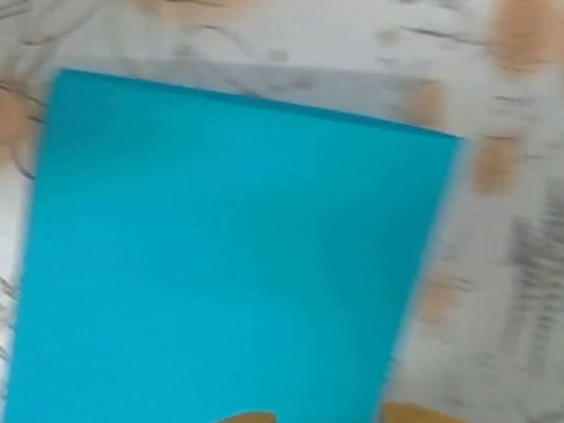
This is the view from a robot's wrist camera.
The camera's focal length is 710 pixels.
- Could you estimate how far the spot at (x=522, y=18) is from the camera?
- 190 millimetres
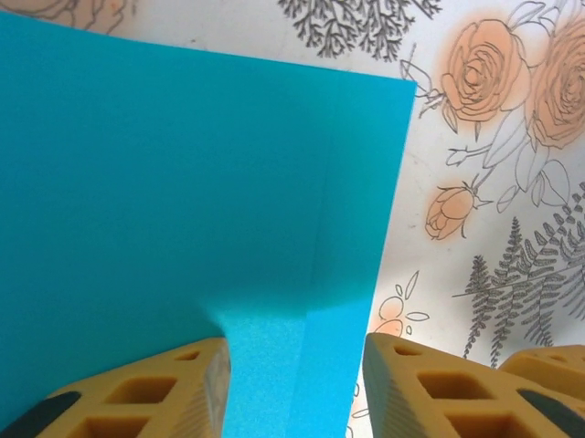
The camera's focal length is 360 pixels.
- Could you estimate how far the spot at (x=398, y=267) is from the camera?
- 109 millimetres
